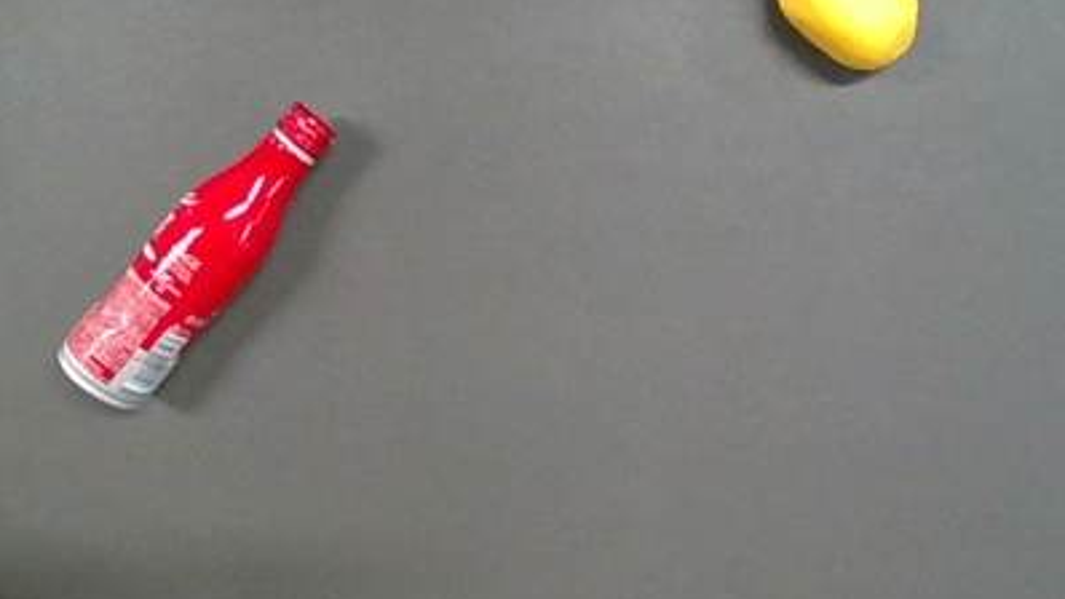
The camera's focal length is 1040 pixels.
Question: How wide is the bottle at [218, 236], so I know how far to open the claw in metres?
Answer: About 0.051 m across.

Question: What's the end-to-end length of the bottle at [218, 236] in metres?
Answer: I make the bottle at [218, 236] about 0.187 m.

